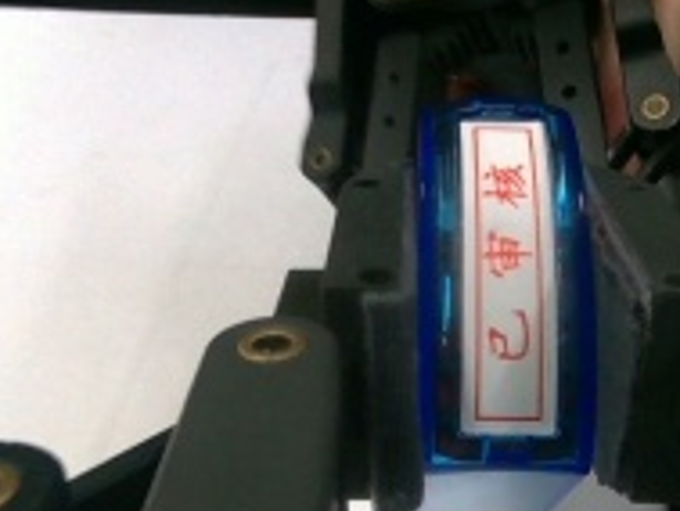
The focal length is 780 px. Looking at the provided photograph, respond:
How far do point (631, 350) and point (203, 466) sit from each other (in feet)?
0.170

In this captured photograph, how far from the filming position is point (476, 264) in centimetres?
11.2

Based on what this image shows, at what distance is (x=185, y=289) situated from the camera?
349 mm

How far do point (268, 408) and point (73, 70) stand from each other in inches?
18.66

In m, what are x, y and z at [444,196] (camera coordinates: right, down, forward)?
(0.016, -0.009, 0.119)

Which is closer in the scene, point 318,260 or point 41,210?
point 318,260

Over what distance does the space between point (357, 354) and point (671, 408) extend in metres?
0.038

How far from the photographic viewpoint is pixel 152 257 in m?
0.367

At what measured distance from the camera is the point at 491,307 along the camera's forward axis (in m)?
0.109

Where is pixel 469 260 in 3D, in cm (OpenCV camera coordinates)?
(1.9, 0.1, 11.2)

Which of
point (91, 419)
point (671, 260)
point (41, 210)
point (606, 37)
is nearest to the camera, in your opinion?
point (671, 260)

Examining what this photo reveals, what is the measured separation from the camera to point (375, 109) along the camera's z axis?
17.7 cm

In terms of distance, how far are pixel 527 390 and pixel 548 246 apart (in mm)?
22

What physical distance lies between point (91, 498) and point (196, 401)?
0.59 inches

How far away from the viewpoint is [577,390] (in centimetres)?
10.4

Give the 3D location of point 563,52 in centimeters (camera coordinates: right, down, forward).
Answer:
(4.7, -4.2, 16.1)

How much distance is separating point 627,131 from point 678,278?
0.069m

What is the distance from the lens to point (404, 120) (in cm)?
17.3

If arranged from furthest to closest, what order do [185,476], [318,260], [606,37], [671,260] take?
1. [318,260]
2. [606,37]
3. [671,260]
4. [185,476]

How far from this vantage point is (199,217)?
0.386 m

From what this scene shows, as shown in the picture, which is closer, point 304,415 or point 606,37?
point 304,415

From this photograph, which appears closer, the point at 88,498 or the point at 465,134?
the point at 88,498

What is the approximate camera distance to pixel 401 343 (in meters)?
0.090
